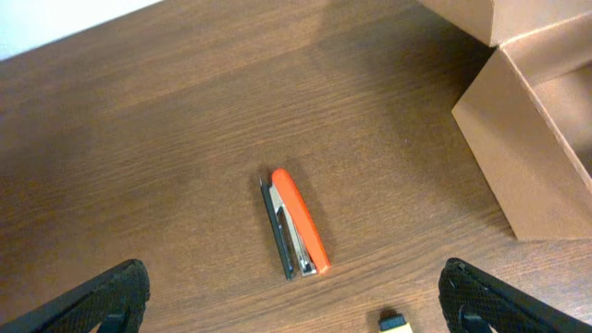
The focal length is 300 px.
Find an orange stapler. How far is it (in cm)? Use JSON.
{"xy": [284, 203], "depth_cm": 28.0}
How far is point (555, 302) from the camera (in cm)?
24.5
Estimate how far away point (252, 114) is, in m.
0.34
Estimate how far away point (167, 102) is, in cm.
36.0
